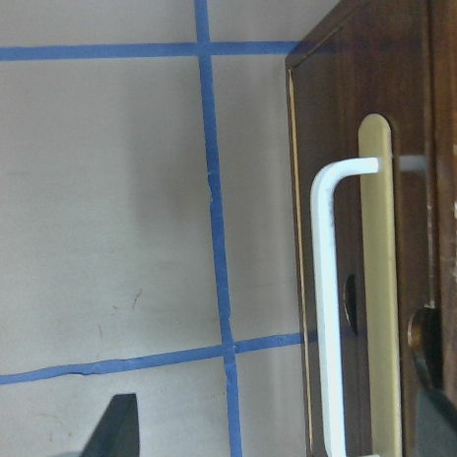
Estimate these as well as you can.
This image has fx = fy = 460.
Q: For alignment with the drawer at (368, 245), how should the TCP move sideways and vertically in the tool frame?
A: right 5.7 centimetres, up 4.4 centimetres
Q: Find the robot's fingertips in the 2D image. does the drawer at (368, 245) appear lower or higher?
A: higher
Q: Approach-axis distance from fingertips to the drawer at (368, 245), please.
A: 8.9 centimetres
